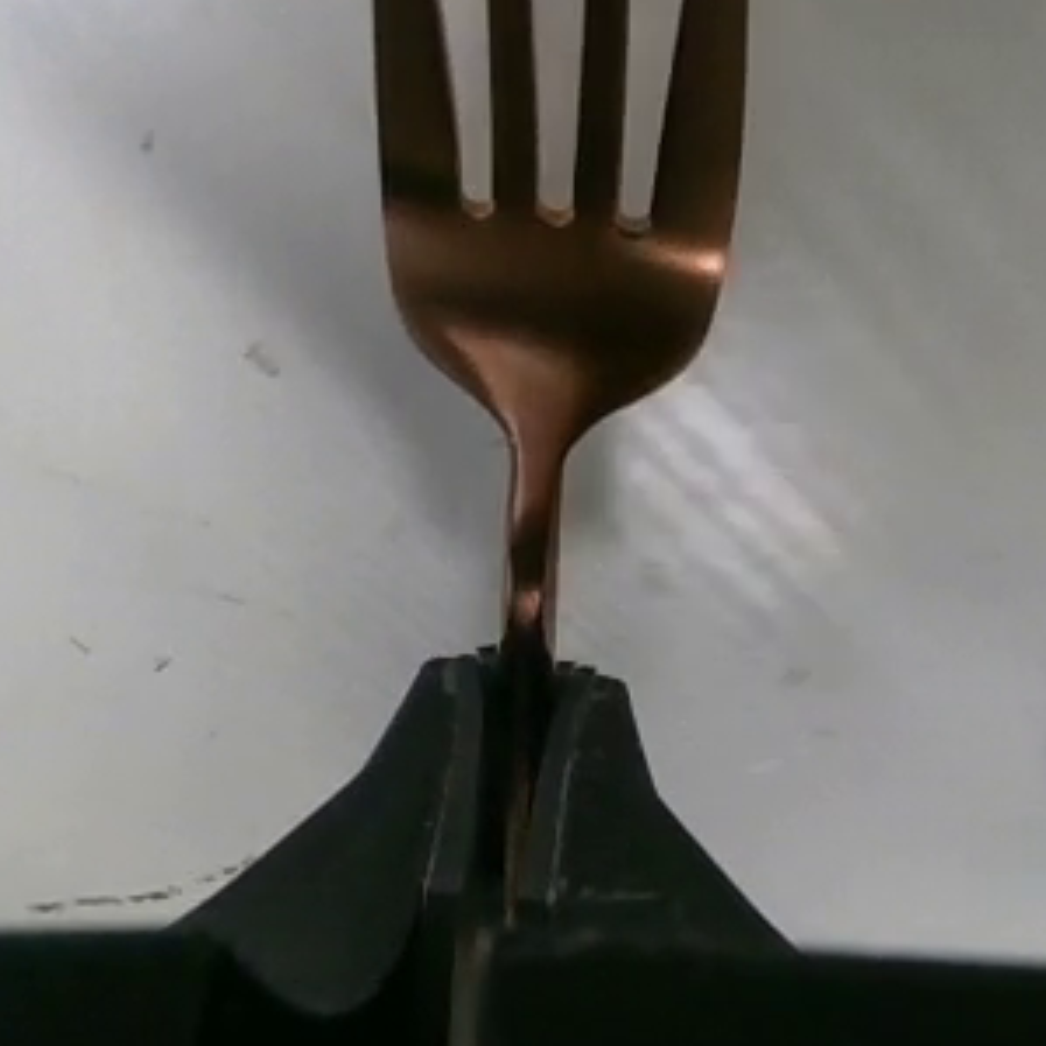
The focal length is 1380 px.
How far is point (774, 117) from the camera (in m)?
0.122
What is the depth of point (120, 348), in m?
0.139
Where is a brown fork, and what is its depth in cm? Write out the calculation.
Pixel: (561, 316)
Edges: (393, 278), (722, 278)
Size in the image = 722 - 393 = 329 px
Physical size ~ 2.9 cm
Distance = focal length * physical size / size in the image = 1380 * 2.9 / 329 = 12.2 cm
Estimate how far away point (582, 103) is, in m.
0.114
